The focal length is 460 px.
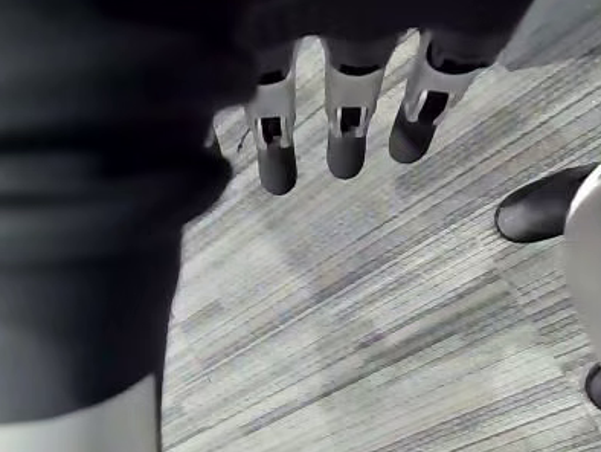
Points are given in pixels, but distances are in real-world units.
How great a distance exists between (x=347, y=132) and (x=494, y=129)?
49.0 cm

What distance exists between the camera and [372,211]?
65.0cm

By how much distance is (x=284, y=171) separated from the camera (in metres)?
0.185

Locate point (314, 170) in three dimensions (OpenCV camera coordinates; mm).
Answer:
(20, -79, 678)

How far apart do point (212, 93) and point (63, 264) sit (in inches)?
1.10

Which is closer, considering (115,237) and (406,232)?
(115,237)

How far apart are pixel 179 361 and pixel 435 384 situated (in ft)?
1.382

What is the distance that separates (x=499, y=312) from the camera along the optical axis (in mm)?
595

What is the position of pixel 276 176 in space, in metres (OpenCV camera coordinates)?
(-0.010, -0.019, 0.187)

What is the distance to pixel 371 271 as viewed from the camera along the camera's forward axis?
652 mm

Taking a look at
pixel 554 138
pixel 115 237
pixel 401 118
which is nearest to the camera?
pixel 115 237

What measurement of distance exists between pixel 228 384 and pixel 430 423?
0.322m

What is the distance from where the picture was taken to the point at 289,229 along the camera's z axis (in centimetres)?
69.3

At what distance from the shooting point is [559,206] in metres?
0.544

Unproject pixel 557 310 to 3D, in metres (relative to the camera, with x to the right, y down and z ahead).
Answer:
(0.318, 0.106, 0.573)

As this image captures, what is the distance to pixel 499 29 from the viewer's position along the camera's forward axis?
3.62 inches

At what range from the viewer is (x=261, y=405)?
2.341ft

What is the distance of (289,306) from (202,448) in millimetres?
307

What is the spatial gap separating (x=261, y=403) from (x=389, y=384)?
0.694ft

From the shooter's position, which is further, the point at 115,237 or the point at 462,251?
the point at 462,251

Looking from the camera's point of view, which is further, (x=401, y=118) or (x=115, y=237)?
(x=401, y=118)

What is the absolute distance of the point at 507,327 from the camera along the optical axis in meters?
0.592

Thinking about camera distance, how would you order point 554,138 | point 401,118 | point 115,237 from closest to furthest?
point 115,237, point 401,118, point 554,138
